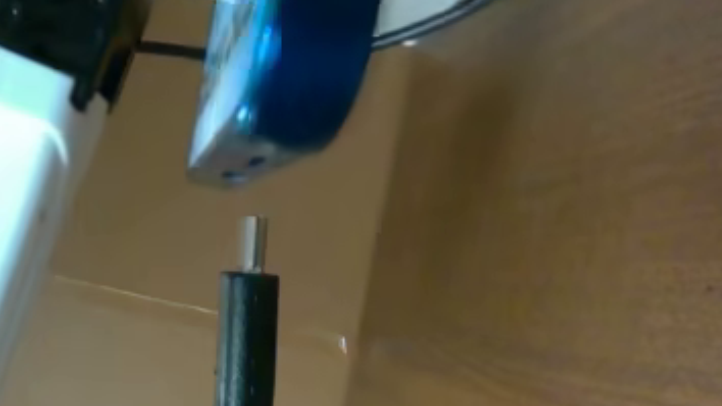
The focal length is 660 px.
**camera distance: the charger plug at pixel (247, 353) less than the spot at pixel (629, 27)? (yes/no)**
yes

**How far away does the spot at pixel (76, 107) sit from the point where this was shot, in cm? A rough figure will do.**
19

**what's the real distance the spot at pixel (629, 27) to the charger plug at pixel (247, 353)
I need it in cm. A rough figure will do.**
46

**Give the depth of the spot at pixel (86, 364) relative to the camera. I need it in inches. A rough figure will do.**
30

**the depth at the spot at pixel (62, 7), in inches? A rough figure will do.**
7

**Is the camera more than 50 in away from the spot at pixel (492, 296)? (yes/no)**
no

